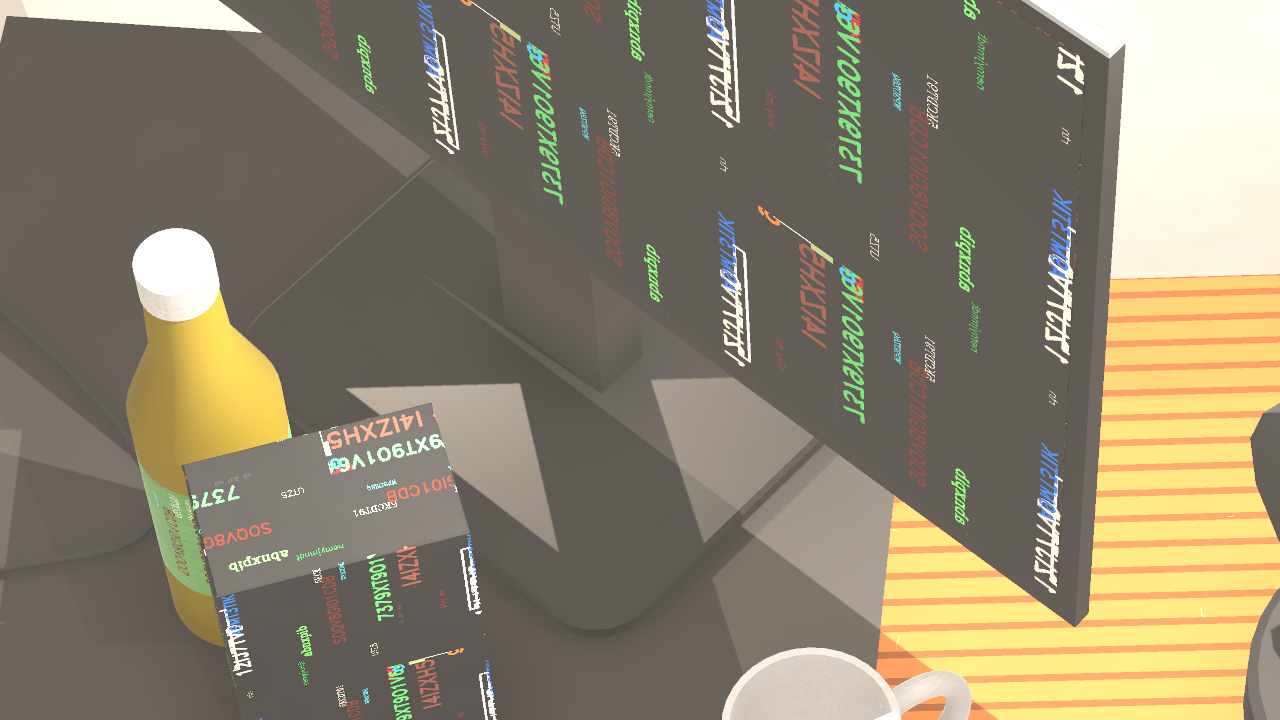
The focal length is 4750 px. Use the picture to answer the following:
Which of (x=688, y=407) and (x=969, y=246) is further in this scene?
(x=688, y=407)

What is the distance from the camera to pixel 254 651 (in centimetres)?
177.4

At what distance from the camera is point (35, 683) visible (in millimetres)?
1914

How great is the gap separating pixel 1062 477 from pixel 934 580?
0.24 meters

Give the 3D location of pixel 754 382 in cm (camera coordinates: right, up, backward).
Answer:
(4.4, -0.9, -182.7)

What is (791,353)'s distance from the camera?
5.856 feet

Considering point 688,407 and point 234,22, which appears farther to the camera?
point 234,22

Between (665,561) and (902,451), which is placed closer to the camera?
(902,451)

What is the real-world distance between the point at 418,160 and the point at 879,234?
423mm

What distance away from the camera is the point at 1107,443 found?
1.95 meters

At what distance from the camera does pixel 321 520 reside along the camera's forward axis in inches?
68.96

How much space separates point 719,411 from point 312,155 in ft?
0.74

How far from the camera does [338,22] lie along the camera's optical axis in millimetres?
1879

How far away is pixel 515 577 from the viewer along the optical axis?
191.9cm

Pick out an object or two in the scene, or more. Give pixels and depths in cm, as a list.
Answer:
- box (345,575): 174.7 cm

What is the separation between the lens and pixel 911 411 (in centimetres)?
174.5

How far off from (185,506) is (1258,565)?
0.43 m

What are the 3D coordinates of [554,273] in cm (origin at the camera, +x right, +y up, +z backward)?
(-3.5, 3.5, -191.9)
